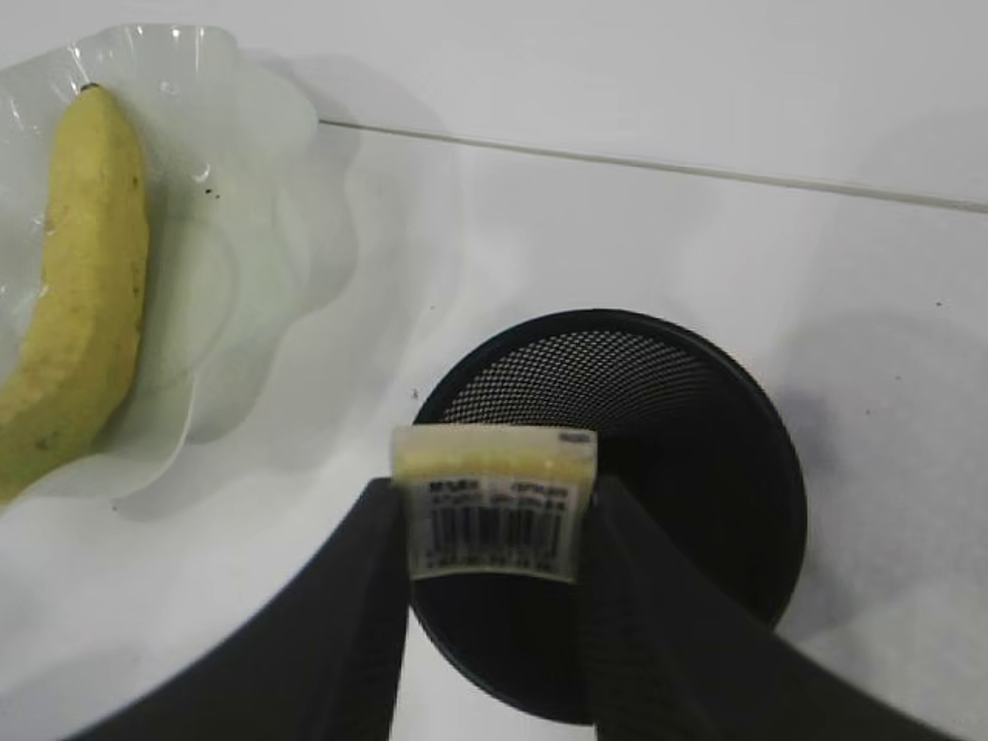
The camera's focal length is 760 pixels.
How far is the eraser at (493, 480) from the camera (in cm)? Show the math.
Real size ≈ 2.4 cm
Endpoints: (492, 572), (494, 424)
Size in the image = √((494 − 492)² + (572 − 424)²) = 148 px
Distance from the camera = focal length × real size / size in the image = 760 × 2.4 / 148 = 12.3 cm
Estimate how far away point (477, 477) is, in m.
0.12
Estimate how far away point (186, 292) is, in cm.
33.2
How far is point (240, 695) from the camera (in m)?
0.07
